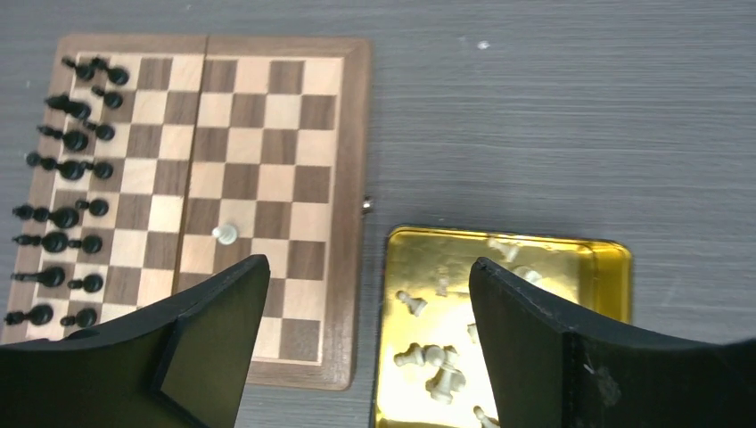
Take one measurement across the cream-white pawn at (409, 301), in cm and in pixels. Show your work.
Actual span ≈ 2.4 cm
Opposite edges: (397, 293), (421, 309)
Span in pixels = √((421 − 397)² + (309 − 293)²) = 29 px
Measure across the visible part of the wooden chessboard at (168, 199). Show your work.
Actual span ≈ 28.9 cm
Opposite edges: (31, 189), (361, 215)
Span in pixels = √((361 − 31)² + (215 − 189)²) = 331 px
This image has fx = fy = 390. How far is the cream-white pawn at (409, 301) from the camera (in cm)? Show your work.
Distance from the camera = focal length × actual span / span in pixels = 390 × 2.4 / 29 = 32.3 cm
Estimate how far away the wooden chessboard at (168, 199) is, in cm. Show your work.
Distance from the camera = focal length × actual span / span in pixels = 390 × 28.9 / 331 = 34.1 cm
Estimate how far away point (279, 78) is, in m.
0.327
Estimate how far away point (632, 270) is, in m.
0.261
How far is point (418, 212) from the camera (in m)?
0.330
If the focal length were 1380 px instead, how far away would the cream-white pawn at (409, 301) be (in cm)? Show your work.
Distance from the camera = focal length × actual span / span in pixels = 1380 × 2.4 / 29 = 114.2 cm
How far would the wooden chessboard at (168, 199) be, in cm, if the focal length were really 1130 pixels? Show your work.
Distance from the camera = focal length × actual span / span in pixels = 1130 × 28.9 / 331 = 98.7 cm
